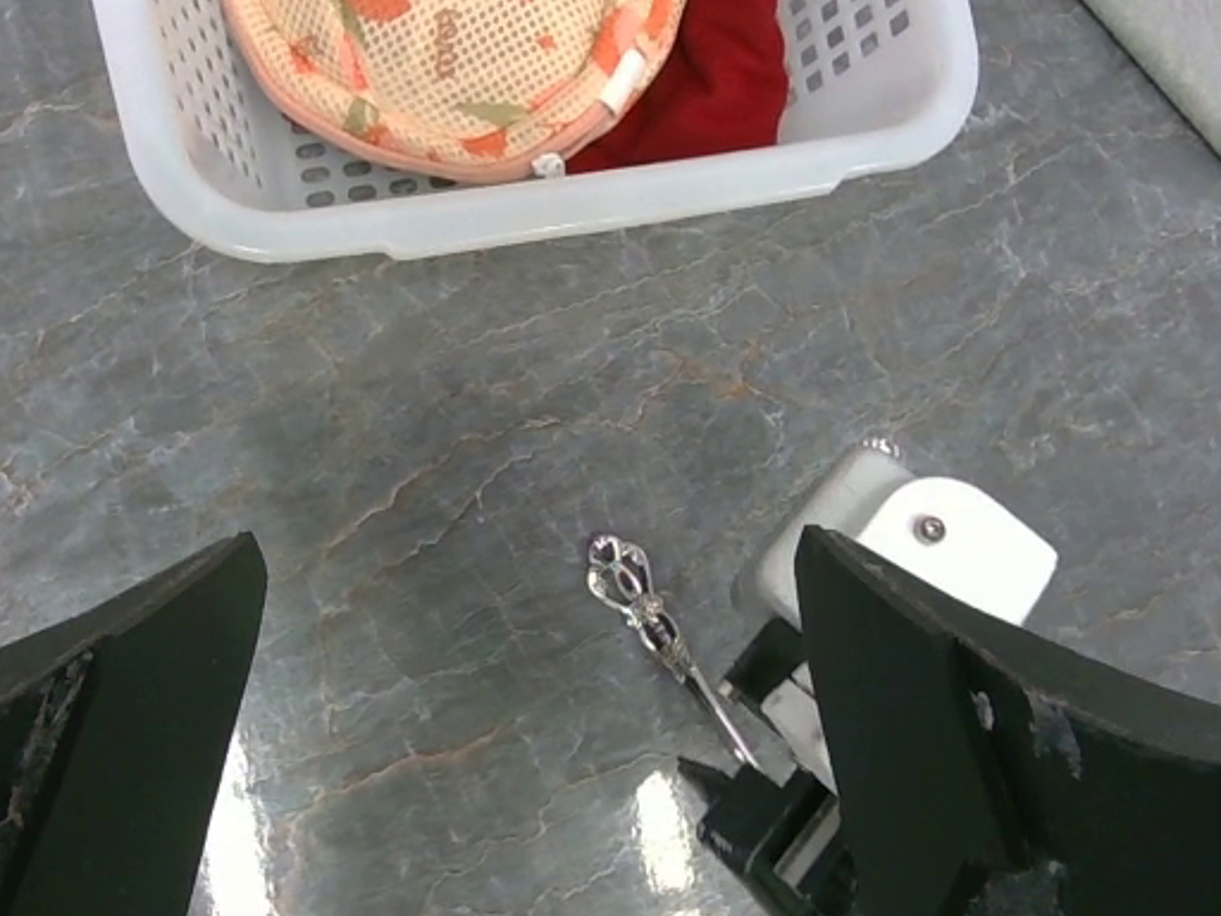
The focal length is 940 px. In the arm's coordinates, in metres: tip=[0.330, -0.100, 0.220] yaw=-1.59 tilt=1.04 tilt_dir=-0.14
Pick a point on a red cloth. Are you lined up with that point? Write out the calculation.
Red cloth: at (719, 91)
Where the gripper would land if lowered straight down: (418, 572)
Gap right in the image ~ 0.101 m
Gap up in the image ~ 0.173 m
Image right, in the arm's axes = (cos(yaw), sin(yaw)) = (cos(-1.59), sin(-1.59)) = (-0.019, -1.000)
Image up, in the arm's axes = (-sin(yaw), cos(yaw)) = (1.000, -0.019)
Move = gap right * image right + gap up * image up = 0.101 * (-0.019, -1.000) + 0.173 * (1.000, -0.019) = (0.171, -0.104) m
Target = tip + move = (0.330, -0.100) + (0.171, -0.104) = (0.501, -0.204) m
Length of the move = sqrt(0.171**2 + (-0.104)**2) = 0.200 m
Lined up (within 0.02 m)? 0.200 >= 0.02, so no
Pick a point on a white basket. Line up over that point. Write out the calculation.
White basket: at (876, 25)
Where the gripper would land if lowered straight down: (418, 572)
Gap right in the image ~ 0.148 m
Gap up in the image ~ 0.188 m
Image right, in the arm's axes = (cos(yaw), sin(yaw)) = (cos(-1.59), sin(-1.59)) = (-0.019, -1.000)
Image up, in the arm's axes = (-sin(yaw), cos(yaw)) = (1.000, -0.019)
Move = gap right * image right + gap up * image up = 0.148 * (-0.019, -1.000) + 0.188 * (1.000, -0.019) = (0.185, -0.152) m
Target = tip + move = (0.330, -0.100) + (0.185, -0.152) = (0.515, -0.252) m
Length of the move = sqrt(0.185**2 + (-0.152)**2) = 0.239 m
Lined up before moving (within 0.02 m)? 0.239 >= 0.02, so no
